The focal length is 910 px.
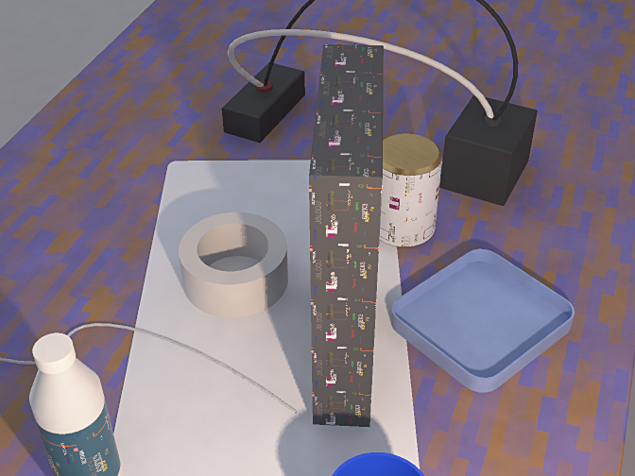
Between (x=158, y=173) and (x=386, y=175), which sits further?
(x=158, y=173)

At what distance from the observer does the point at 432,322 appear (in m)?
0.943

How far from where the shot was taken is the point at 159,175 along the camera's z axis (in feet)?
3.744

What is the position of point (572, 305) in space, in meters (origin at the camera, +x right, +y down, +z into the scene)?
(0.260, 0.069, 0.938)

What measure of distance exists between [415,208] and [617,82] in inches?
18.79

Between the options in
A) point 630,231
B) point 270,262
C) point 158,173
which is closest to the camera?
point 270,262

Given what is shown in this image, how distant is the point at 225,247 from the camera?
1014mm

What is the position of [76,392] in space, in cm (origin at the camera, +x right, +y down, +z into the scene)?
(-18.7, 12.0, 70.6)

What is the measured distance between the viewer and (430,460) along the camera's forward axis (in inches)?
32.40

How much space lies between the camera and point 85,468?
2.470ft

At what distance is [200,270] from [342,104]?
28.8 cm

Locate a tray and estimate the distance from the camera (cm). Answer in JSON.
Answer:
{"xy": [482, 319], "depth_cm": 94.6}

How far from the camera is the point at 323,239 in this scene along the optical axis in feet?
2.290

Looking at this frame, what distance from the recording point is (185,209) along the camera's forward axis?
3.570ft

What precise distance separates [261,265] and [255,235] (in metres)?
0.063

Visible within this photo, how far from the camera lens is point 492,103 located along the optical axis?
111.4 centimetres

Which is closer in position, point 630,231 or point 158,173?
point 630,231

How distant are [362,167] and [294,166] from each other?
49.0cm

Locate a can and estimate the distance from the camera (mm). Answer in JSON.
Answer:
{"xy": [409, 190], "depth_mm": 975}
